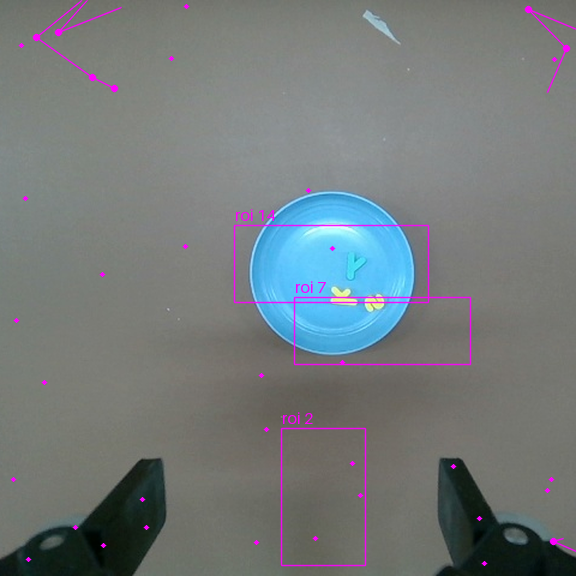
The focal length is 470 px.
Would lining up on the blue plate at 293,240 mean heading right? No
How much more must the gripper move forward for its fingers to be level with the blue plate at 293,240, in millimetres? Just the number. 414
